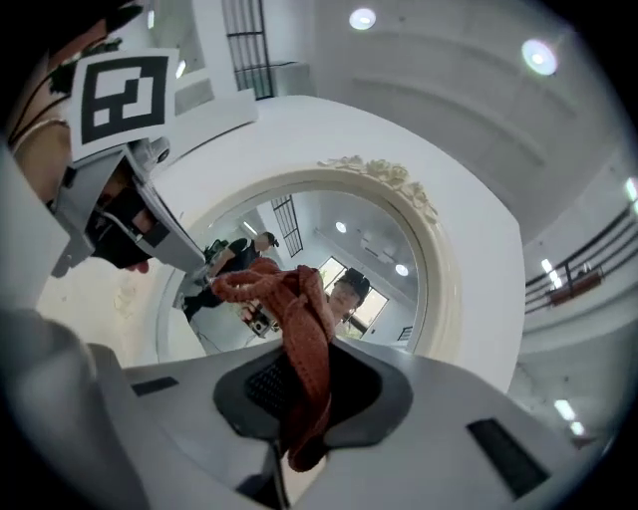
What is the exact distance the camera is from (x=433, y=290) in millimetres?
190

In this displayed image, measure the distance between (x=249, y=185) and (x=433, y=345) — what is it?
440 mm

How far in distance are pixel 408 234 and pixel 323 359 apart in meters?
0.286

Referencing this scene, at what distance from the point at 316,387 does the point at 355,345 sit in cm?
3.5

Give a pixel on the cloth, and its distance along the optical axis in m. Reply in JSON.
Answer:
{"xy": [305, 349], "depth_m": 0.080}

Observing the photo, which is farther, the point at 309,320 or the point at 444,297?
the point at 444,297

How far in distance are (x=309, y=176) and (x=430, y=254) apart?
308mm

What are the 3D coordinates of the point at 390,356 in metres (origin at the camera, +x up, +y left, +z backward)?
(-0.050, -0.036, -0.065)

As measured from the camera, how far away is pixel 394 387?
42 millimetres

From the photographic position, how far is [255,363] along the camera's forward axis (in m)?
0.062

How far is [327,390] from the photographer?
7.4 cm

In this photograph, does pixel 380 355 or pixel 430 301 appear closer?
pixel 380 355

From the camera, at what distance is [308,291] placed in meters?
0.095

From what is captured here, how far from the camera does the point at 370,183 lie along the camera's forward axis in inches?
12.18

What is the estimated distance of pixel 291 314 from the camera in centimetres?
8.8

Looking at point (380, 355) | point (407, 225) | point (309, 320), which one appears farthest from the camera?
point (407, 225)

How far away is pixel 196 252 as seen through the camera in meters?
0.125

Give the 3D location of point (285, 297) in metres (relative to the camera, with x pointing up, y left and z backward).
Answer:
(-0.027, 0.023, -0.098)
